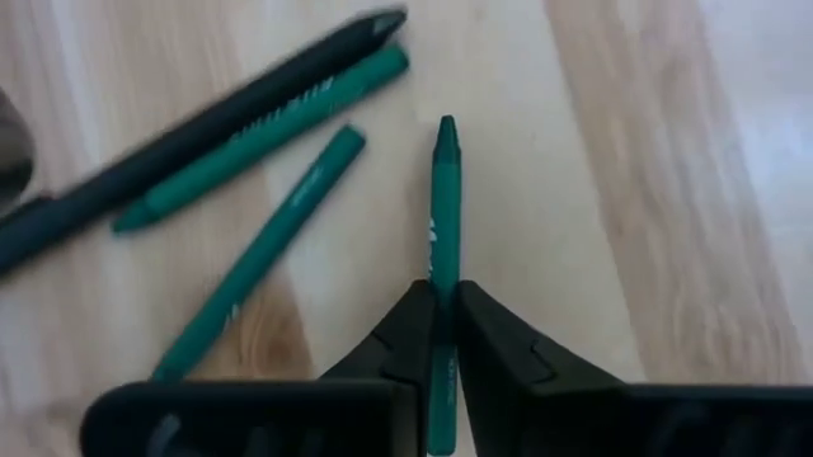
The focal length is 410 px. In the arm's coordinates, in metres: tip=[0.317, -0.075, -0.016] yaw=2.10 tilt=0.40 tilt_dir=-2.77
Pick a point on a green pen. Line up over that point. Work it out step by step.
Green pen: at (443, 203)
Going straight down, the gripper lands at: (447, 304)
Gap right in the picture ≈ -0.002 m
Gap up in the picture ≈ 0.026 m
Picture right, in the arm's axes = (cos(yaw), sin(yaw)) = (cos(2.10), sin(2.10)) = (-0.505, 0.863)
Picture up, in the arm's axes = (-sin(yaw), cos(yaw)) = (-0.863, -0.505)
Move = gap right × picture right + gap up × picture up = -0.002 × (-0.505, 0.863) + 0.026 × (-0.863, -0.505) = (-0.021, -0.015) m
Target = tip + move = (0.317, -0.075) + (-0.021, -0.015) = (0.296, -0.090) m
Length of the move = √((-0.021)² + (-0.015)²) = 0.026 m
Lined up to begin with (within 0.02 m)? 0.026 ≥ 0.02, so no
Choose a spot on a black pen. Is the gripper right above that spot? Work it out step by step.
Black pen: at (191, 140)
Going straight down, the gripper lands at: (447, 304)
Gap right in the picture ≈ -0.062 m
Gap up in the picture ≈ 0.040 m
Picture right, in the arm's axes = (cos(yaw), sin(yaw)) = (cos(2.10), sin(2.10)) = (-0.505, 0.863)
Picture up, in the arm's axes = (-sin(yaw), cos(yaw)) = (-0.863, -0.505)
Move = gap right × picture right + gap up × picture up = -0.062 × (-0.505, 0.863) + 0.040 × (-0.863, -0.505) = (-0.003, -0.074) m
Target = tip + move = (0.317, -0.075) + (-0.003, -0.074) = (0.314, -0.149) m
Length of the move = √((-0.003)² + (-0.074)²) = 0.074 m
Lined up (within 0.02 m)? 0.074 ≥ 0.02, so no
